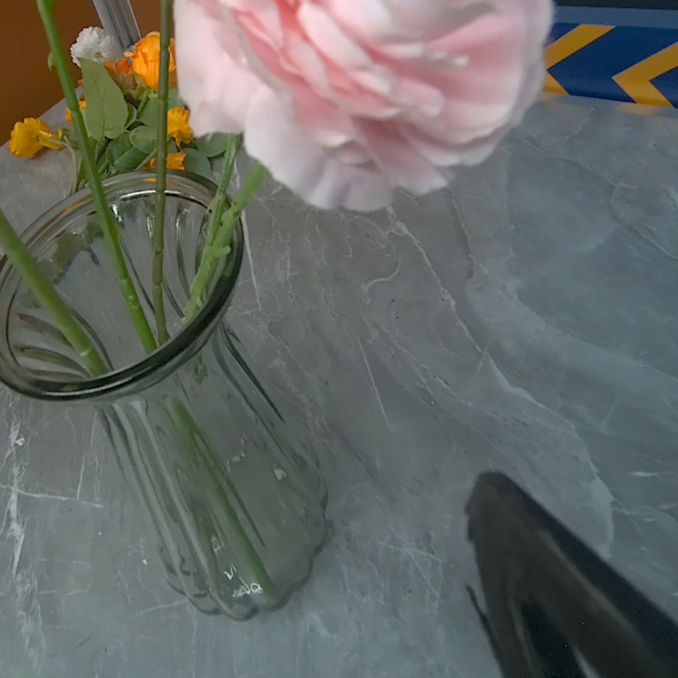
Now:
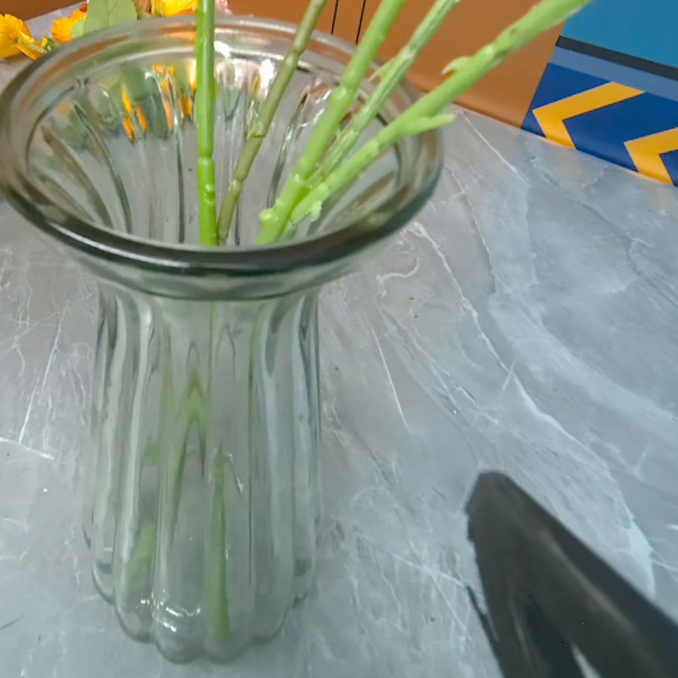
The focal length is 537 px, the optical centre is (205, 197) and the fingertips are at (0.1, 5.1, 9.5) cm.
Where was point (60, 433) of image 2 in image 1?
[107, 484]
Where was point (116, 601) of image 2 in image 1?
[186, 592]
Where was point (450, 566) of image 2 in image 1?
[426, 543]
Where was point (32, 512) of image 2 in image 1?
[91, 553]
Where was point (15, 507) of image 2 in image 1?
[79, 551]
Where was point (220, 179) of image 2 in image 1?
[140, 287]
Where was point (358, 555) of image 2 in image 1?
[347, 546]
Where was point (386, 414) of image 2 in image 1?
[370, 417]
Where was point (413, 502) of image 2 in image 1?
[393, 492]
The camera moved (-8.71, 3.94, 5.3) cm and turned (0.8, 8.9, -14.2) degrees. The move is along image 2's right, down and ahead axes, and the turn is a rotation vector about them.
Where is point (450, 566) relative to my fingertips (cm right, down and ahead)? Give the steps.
Match in image 1: (426, 543)
Lens distortion: small
Corrected for the turn = (426, 543) rotated by (-0.8, -8.9, 14.2) degrees = (248, 573)
Shift in x = 248 − 450 = -202 px
Pixels from centre = 248 − 205 = 43 px
Depth = (focal length × move right − pixels from centre × move ahead) / shift = (537 × (-8.71) − 43 × 5.3) / (-202) = (-4677.27 − 227.9) / (-202) = -4905.17 / (-202) = 24.3 cm
Right of the camera ≈ 11.2 cm
Down from the camera ≈ 15.6 cm
From the fingertips = (right, down, depth) − fingertips = (11.2, 15.6, 24.3) − (0.1, 5.1, 9.5) = (11.1, 10.5, 14.8) cm
If I closed now, would that point be between the fingertips? no
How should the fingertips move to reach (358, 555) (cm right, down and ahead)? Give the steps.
Match in image 1: (347, 546)
Lens distortion: small
Corrected for the turn = (347, 546) rotated by (-0.8, -8.9, 14.2) degrees = (173, 565)
Shift in x = 173 − 358 = -185 px
Pixels from centre = 173 − 205 = -32 px
Depth = (focal length × move right − pixels from centre × move ahead) / shift = (537 × (-8.71) − (-32) × 5.3) / (-185) = (-4677.27 − (-169.6)) / (-185) = -4507.67 / (-185) = 24.4 cm
Right of the camera ≈ 7.0 cm
Down from the camera ≈ 15.2 cm
From the fingertips = (right, down, depth) − fingertips = (7.0, 15.2, 24.4) − (0.1, 5.1, 9.5) = (6.9, 10.1, 14.9) cm
If I closed now, would that point be between the fingertips? no
